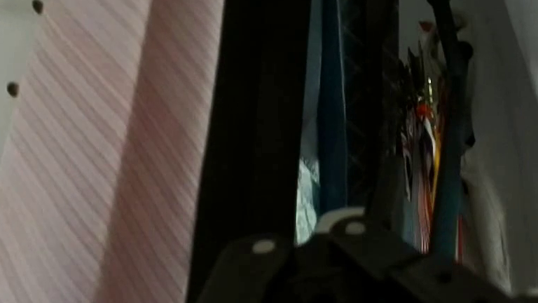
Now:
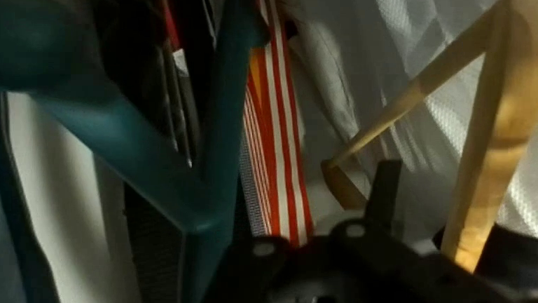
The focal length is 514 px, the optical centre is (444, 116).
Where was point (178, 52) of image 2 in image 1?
hidden
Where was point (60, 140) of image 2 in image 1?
hidden
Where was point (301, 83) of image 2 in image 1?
[466, 240]
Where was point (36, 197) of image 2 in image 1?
out of view
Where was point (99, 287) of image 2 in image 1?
out of view
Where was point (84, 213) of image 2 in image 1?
out of view
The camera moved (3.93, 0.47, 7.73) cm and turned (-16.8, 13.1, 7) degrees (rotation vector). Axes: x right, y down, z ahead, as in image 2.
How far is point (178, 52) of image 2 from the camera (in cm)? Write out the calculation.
Same point in image 1: hidden, so can't triangulate
Estimated depth: about 39.9 cm
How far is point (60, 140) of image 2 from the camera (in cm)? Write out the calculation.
Same point in image 1: hidden, so can't triangulate
Estimated depth: about 26.0 cm
